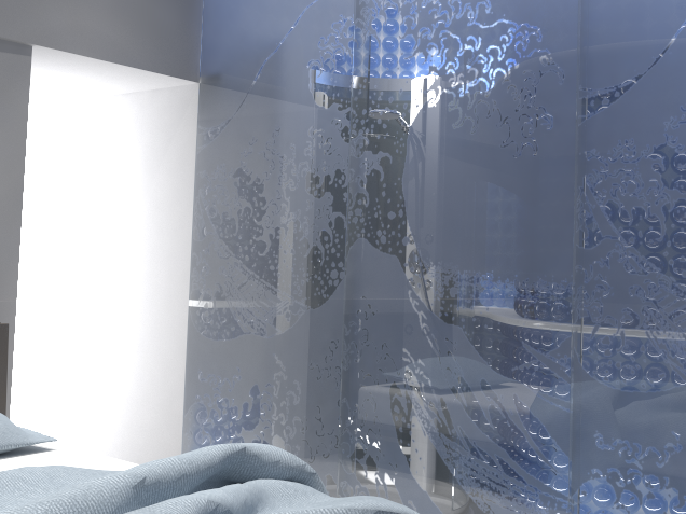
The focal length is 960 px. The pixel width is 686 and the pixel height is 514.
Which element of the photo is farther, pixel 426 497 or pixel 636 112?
pixel 426 497

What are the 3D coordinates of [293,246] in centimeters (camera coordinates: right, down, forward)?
(-22, -5, 433)

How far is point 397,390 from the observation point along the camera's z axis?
12.8 feet

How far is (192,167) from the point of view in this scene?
4825 mm

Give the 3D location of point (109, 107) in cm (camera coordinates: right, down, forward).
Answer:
(-131, -84, 529)

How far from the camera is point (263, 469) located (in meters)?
2.72

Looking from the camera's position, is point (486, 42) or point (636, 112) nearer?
point (636, 112)

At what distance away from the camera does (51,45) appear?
4115 millimetres

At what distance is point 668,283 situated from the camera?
3184 mm

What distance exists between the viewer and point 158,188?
4996mm

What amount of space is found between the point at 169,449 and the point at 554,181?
8.13ft

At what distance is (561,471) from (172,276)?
2293 mm

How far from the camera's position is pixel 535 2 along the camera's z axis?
3547 millimetres

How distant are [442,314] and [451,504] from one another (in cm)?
72

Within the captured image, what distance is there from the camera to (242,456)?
2674 mm

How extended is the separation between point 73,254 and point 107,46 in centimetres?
152

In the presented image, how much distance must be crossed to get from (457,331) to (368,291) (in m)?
0.47

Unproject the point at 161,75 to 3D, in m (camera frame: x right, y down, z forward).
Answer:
(-0.90, -0.89, 4.66)

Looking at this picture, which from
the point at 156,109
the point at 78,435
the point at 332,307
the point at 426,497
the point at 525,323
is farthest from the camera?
the point at 78,435

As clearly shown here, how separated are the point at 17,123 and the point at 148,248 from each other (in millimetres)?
1178

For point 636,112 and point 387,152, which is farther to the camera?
point 387,152

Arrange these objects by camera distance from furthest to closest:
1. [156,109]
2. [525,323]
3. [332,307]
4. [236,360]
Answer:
[156,109] → [236,360] → [332,307] → [525,323]

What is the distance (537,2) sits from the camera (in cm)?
354
